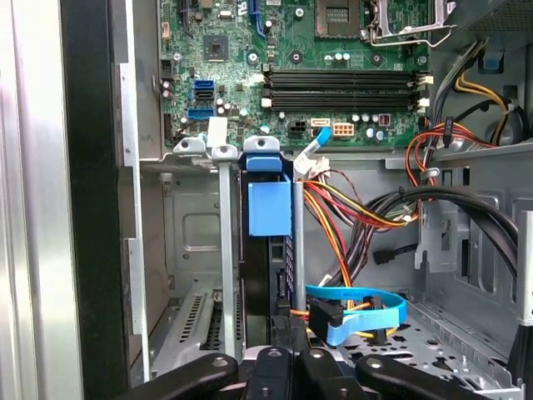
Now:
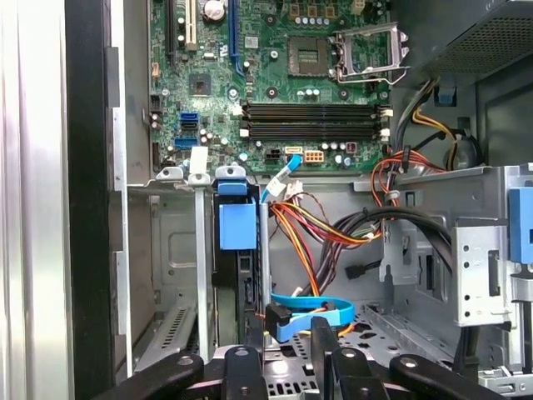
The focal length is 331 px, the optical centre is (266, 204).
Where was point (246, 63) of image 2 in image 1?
[267, 23]
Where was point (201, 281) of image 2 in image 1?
[226, 270]
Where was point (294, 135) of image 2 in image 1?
[321, 105]
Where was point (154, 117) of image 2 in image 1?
[165, 84]
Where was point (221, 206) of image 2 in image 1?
[250, 184]
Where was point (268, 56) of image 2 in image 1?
[292, 14]
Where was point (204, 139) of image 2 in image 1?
[221, 110]
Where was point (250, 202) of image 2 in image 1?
[283, 180]
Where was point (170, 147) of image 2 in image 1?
[183, 119]
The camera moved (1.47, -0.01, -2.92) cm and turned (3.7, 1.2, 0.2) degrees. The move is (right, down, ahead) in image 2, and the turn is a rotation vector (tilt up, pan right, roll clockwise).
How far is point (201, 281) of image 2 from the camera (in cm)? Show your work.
Match in image 1: (226, 270)
Lens distortion: small
Corrected for the turn = (226, 270) rotated by (-3.7, -1.2, -0.2) degrees = (219, 293)
Parallax in x = 219 - 201 = 18 px
Pixels from centre = 219 - 266 = -47 px
Depth = (focal length · move right - pixels from centre · move ahead) / parallax = (331 · 1.47 - (-47) · (-2.92)) / 18 = (486.57 - 137.24) / 18 = 349.33 / 18 = 19.4 cm
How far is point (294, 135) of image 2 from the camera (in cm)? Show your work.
Match in image 1: (321, 105)
Lens distortion: small
Corrected for the turn = (321, 105) rotated by (-3.7, -1.2, -0.2) degrees = (313, 128)
Parallax in x = 313 - 294 = 19 px
Pixels from centre = 313 - 266 = 47 px
Depth = (focal length · move right - pixels from centre · move ahead) / parallax = (331 · 1.47 - 47 · (-2.92)) / 19 = (486.57 - (-137.24)) / 19 = 623.81 / 19 = 32.8 cm
